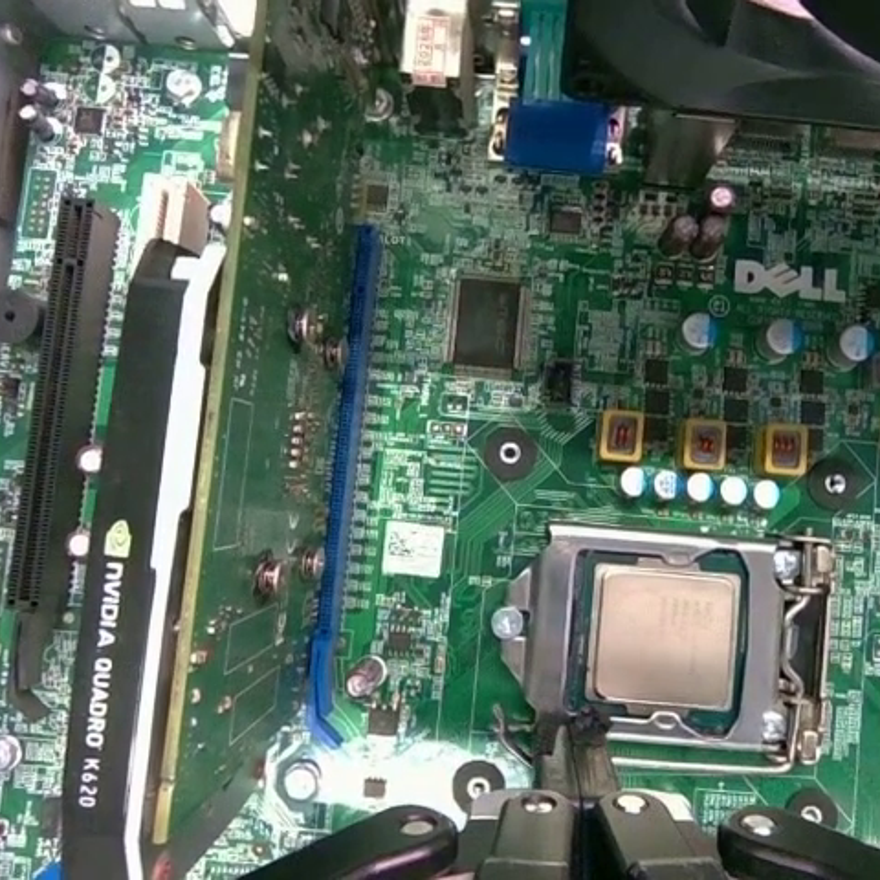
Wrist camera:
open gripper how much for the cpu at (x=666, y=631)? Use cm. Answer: 3.1 cm
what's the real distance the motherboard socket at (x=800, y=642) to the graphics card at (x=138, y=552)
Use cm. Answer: 13.6 cm
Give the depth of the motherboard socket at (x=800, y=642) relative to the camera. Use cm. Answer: 16.3 cm
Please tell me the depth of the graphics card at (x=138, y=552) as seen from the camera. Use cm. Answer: 9.3 cm
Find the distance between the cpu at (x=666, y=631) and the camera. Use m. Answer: 0.159 m
